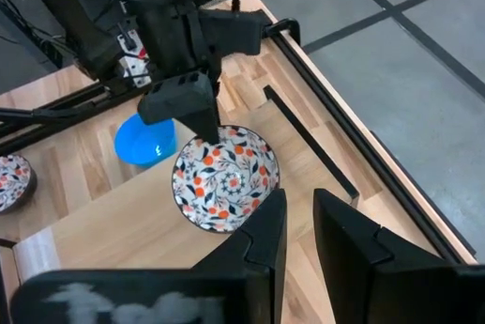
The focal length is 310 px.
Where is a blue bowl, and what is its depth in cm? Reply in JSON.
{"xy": [143, 142], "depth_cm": 61.5}
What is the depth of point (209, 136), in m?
0.33
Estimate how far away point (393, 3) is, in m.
2.05
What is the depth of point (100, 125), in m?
0.66
